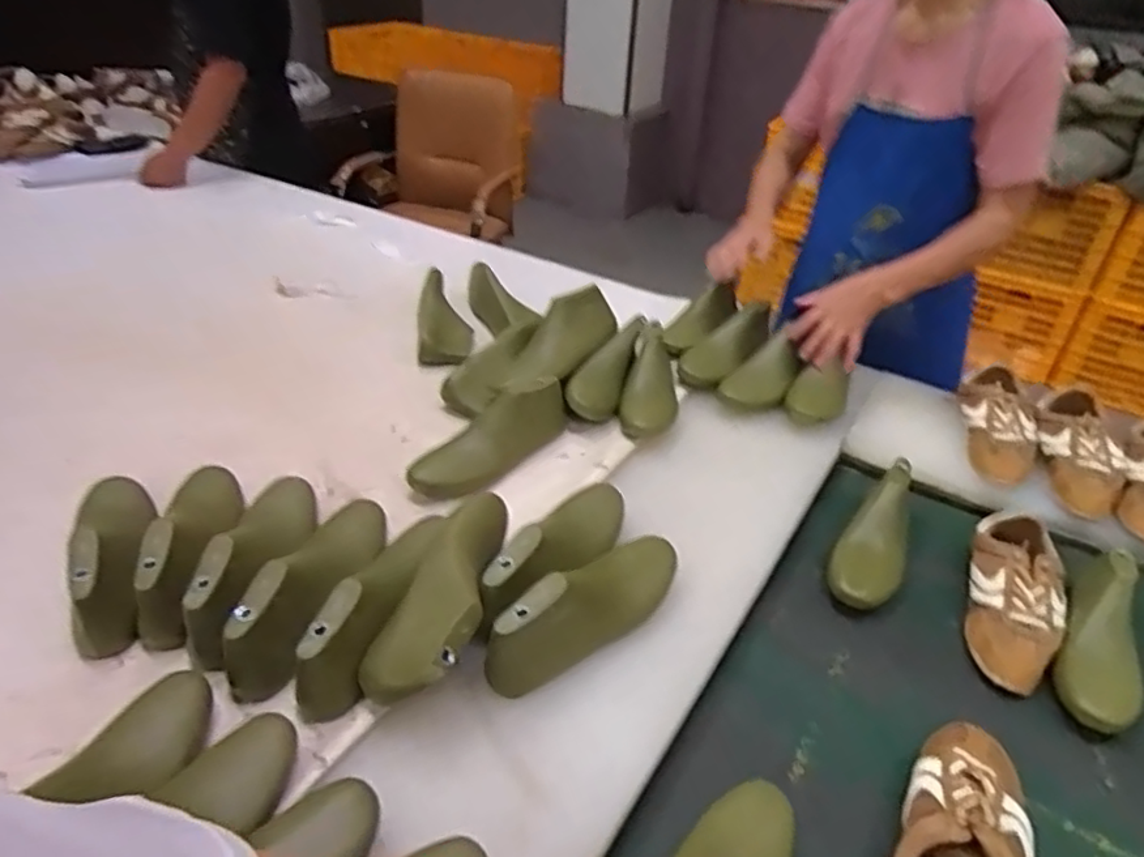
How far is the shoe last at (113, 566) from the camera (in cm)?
79.7
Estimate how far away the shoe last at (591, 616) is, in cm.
77.8
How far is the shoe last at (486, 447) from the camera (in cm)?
100.0
